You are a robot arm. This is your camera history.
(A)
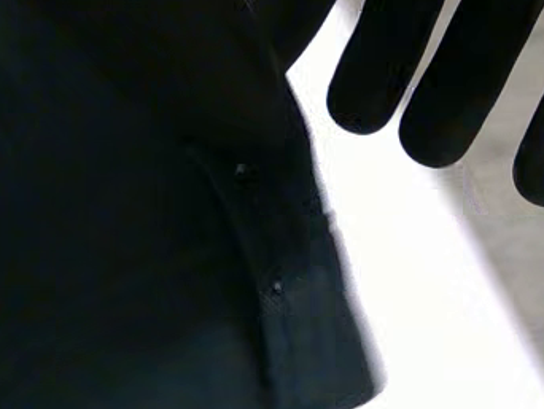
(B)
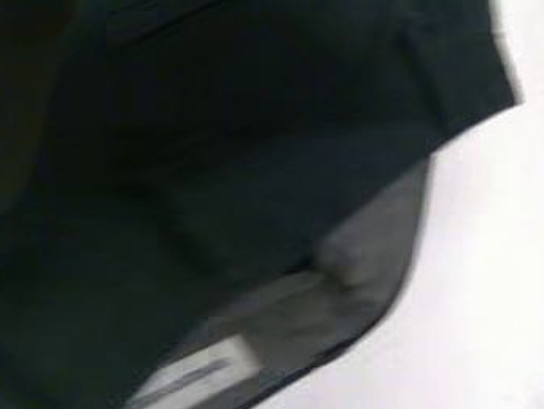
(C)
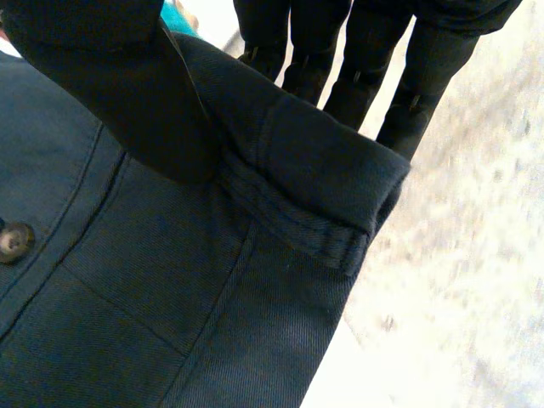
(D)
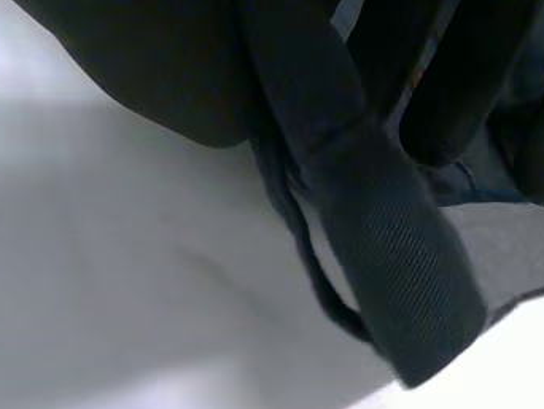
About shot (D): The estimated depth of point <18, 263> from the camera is 15.8 cm.
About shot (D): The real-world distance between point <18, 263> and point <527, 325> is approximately 21.0 cm.
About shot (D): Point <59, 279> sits 16.1 cm from the camera.
